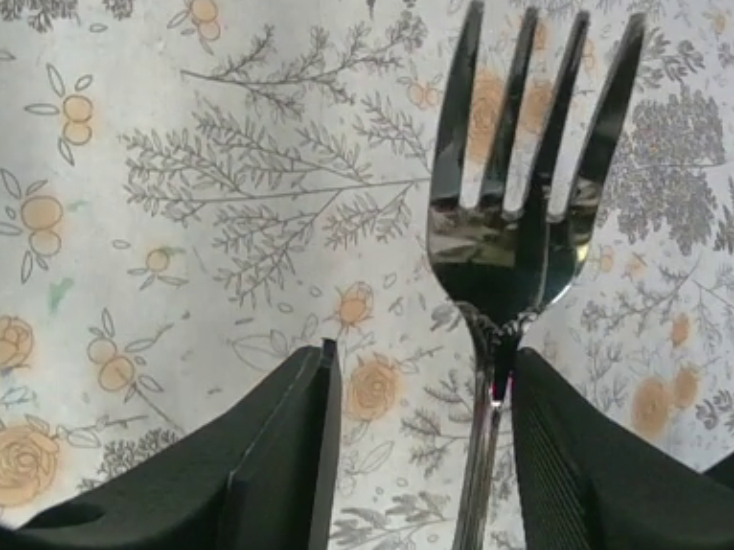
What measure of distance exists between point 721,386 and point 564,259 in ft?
1.550

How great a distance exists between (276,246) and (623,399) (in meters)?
0.257

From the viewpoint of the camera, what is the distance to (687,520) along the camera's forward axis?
6.9cm

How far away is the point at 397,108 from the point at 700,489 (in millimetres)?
300

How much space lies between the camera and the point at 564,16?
1.407 feet

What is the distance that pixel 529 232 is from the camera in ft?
0.436

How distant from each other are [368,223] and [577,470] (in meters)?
0.277

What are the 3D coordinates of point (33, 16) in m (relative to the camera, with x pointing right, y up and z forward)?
(-0.106, 0.083, 0.270)

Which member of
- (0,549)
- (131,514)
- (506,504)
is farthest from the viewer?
(506,504)

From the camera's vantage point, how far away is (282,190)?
1.086 feet

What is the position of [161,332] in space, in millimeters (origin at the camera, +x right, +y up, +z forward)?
(-73, -21, 305)

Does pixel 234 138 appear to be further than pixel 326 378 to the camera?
Yes

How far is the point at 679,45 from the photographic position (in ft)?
1.628

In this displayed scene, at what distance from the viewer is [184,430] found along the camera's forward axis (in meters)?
0.313

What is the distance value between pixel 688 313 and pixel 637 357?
62 mm

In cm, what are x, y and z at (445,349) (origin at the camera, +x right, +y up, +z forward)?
(3.8, -3.5, 39.1)

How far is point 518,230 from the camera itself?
133 millimetres

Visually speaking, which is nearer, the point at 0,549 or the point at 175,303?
the point at 0,549

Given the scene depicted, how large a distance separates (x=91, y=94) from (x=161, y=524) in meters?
0.241

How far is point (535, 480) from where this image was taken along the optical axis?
107 mm

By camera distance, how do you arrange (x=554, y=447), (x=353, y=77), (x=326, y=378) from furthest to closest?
(x=353, y=77), (x=326, y=378), (x=554, y=447)

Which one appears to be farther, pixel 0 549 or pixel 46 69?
pixel 46 69

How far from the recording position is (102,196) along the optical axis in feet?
0.947
